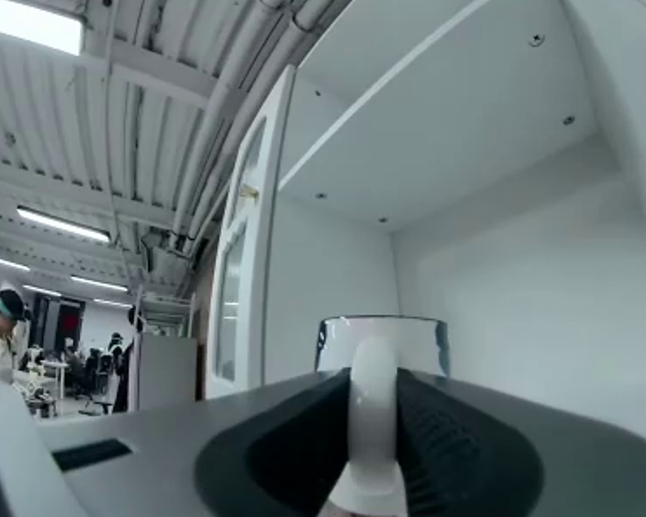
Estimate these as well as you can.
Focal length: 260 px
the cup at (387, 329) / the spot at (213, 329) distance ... 46.4 centimeters
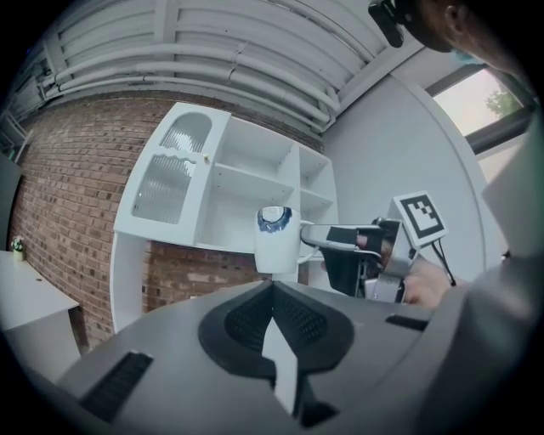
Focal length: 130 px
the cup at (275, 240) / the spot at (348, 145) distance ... 138.2 centimeters
